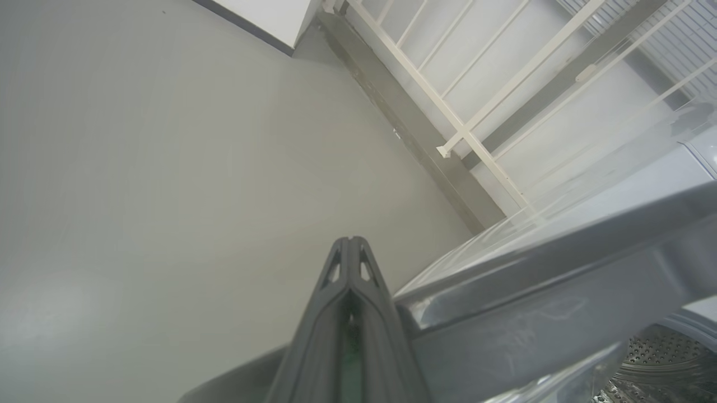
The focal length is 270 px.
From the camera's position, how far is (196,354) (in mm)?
541

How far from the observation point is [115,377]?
45.5cm

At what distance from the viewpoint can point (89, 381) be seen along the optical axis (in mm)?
434

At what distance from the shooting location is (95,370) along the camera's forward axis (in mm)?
445

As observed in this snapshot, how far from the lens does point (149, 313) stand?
1.750 ft

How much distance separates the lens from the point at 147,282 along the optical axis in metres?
0.559

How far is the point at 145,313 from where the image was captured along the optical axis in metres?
0.531

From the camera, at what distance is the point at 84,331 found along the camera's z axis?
46.4cm

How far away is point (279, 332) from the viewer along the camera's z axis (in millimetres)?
647
